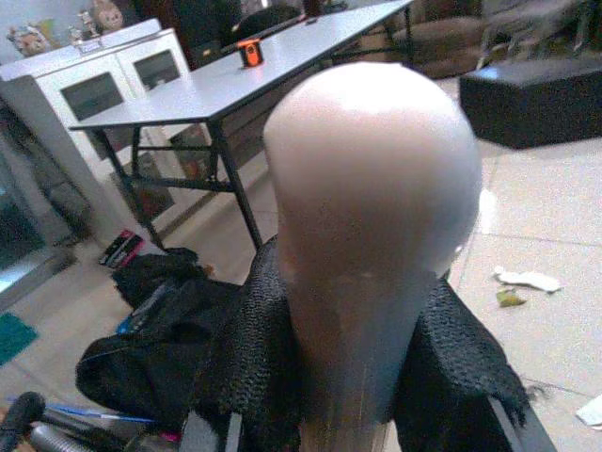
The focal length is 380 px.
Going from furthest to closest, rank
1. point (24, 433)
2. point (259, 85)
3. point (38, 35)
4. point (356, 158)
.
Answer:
point (38, 35), point (259, 85), point (24, 433), point (356, 158)

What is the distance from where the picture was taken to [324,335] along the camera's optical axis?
59 millimetres

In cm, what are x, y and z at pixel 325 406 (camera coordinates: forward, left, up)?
(6.8, -0.4, -3.2)

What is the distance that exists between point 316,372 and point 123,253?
1214 millimetres

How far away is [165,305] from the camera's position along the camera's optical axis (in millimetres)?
1078

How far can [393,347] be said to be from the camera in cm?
6.0

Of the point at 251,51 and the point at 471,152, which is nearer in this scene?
the point at 471,152

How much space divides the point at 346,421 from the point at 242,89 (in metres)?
1.059

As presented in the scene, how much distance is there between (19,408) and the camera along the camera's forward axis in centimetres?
62.7

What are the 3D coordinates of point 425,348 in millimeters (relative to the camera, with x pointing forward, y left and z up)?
(67, -21, -21)

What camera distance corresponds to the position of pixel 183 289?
110.9 cm

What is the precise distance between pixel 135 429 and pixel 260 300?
0.816 metres

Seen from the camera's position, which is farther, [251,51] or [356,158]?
[251,51]

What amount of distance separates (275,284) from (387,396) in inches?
1.10

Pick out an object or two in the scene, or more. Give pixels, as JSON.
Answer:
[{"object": "pale broom handle", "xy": [372, 207]}]

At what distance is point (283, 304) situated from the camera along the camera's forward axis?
0.221ft

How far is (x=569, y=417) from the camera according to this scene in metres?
0.813

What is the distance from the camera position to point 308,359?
0.212 feet
